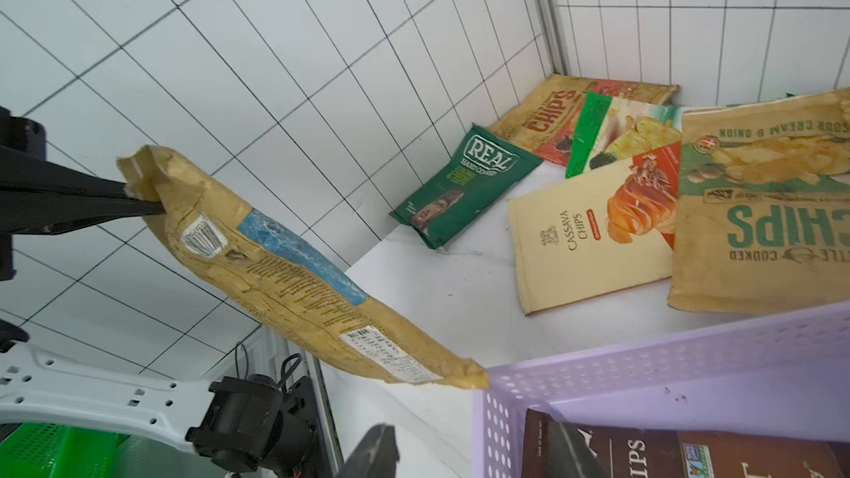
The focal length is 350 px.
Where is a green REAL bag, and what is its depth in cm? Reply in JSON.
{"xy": [489, 163], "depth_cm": 71.1}
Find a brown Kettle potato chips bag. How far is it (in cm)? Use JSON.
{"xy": [230, 244], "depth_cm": 21.6}
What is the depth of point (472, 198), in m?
0.641
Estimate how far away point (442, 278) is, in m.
0.584
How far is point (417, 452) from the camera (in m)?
0.423
